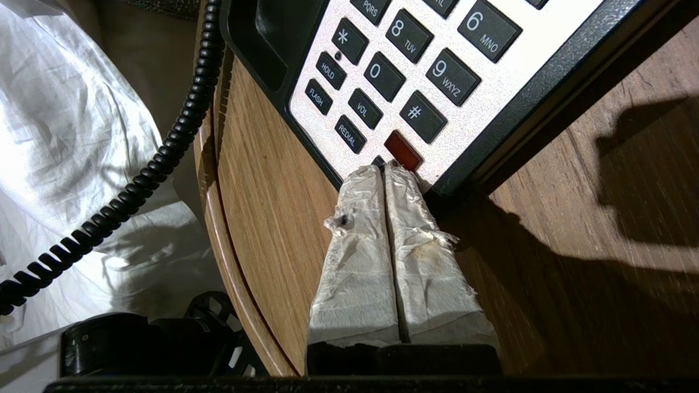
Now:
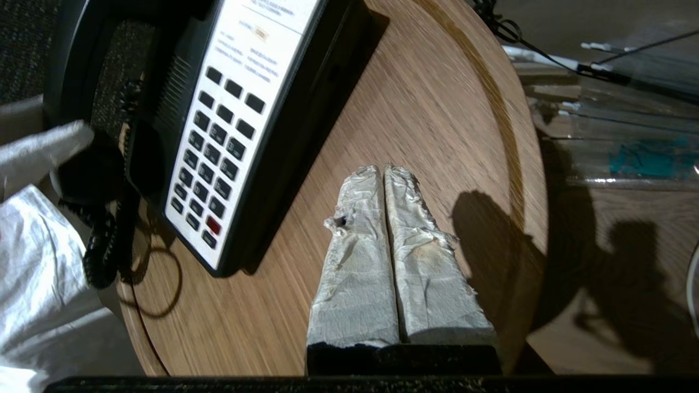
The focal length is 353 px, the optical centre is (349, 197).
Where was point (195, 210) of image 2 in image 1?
[361, 115]
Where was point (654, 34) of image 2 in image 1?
out of view
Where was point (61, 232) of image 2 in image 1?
[131, 109]
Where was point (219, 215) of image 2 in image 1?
[427, 137]
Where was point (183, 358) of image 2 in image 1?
[289, 317]
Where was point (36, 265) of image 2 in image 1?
[106, 145]
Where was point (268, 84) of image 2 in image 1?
out of view
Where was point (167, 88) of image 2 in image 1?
out of view
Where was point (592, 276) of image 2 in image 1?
out of view
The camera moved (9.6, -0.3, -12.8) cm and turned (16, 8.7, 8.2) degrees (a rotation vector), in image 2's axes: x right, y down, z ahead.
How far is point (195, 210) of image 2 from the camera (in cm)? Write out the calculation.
Same point in image 1: (361, 115)
Lens distortion: small
Corrected for the turn = (361, 115) rotated by (-16, -8.7, -8.2) degrees = (303, 218)
Shift in x = 303 - 195 = 108 px
Pixels from centre = 303 - 349 = -46 px
Depth = (focal length × move right - pixels from centre × move ahead) / shift = (353 × 9.6 - (-46) × (-12.8)) / 108 = (3388.8 - 588.8) / 108 = 2800 / 108 = 25.9 cm
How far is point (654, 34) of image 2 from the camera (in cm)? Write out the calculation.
Same point in image 1: out of view, so can't triangulate
Depth by eye ≈ 43.6 cm
